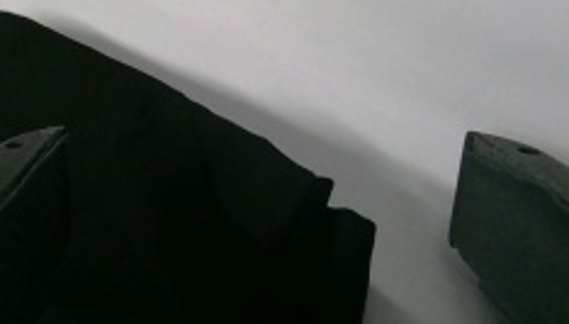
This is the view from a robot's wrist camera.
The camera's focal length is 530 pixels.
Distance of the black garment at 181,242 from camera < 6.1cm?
no
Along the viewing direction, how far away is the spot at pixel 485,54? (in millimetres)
119mm
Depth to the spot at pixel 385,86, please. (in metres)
0.124m
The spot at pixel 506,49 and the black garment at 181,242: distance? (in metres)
0.080m
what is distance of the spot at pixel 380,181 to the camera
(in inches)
4.6in
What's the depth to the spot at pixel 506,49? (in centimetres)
11.8cm
